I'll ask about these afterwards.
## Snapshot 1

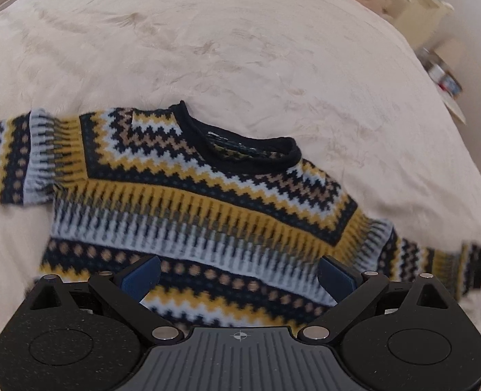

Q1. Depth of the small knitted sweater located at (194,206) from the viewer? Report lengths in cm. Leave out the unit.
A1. 29.7

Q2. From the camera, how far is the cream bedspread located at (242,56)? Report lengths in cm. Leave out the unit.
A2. 45.6

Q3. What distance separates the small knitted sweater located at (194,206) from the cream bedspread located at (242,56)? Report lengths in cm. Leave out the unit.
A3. 33.8

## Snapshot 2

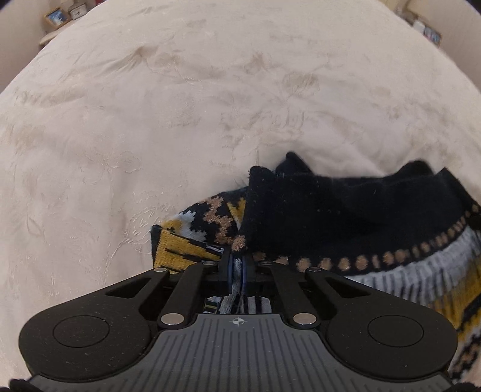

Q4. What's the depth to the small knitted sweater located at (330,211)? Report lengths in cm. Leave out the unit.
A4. 16.1

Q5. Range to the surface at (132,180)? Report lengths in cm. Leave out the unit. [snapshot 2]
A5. 18.2

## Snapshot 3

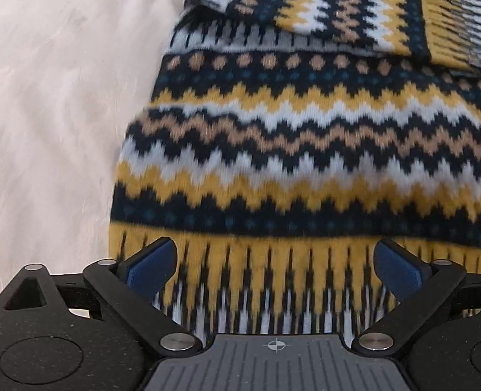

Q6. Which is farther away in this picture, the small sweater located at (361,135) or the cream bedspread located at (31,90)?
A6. cream bedspread

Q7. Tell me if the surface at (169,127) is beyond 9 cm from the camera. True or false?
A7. true

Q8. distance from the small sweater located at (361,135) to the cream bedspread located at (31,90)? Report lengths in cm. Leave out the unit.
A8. 24.8

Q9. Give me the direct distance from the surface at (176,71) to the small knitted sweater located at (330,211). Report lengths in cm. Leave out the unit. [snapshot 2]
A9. 25.9

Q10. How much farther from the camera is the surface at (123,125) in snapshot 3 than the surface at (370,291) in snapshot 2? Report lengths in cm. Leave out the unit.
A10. 14.1

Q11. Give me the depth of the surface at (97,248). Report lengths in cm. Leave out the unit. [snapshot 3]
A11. 18.8

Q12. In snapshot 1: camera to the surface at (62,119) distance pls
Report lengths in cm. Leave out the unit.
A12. 27.4

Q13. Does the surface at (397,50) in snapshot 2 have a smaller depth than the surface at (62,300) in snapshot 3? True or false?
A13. false

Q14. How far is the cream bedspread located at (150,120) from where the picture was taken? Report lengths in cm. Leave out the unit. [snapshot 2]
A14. 21.3

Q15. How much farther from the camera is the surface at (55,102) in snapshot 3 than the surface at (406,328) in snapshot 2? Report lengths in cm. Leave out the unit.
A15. 17.3

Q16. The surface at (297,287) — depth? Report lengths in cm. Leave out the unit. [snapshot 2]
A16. 7.7

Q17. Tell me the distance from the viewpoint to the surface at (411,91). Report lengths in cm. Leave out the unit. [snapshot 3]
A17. 18.8

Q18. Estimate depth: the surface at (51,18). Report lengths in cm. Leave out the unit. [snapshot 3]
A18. 24.4

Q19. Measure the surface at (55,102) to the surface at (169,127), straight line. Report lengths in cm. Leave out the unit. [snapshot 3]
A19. 11.1

